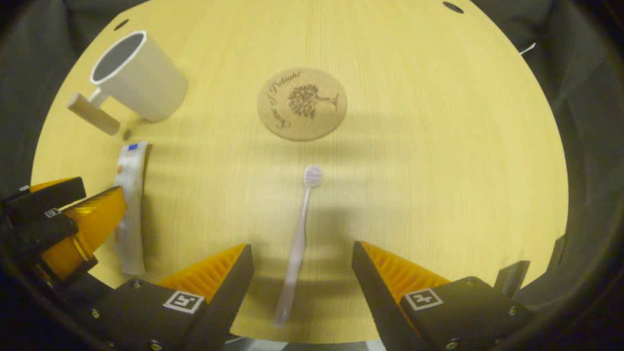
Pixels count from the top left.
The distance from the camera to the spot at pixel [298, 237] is 17 cm.
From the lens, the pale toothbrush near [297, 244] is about 17 cm away.
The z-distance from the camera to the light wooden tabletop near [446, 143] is 19 cm.
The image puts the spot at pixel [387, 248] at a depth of 17 cm.
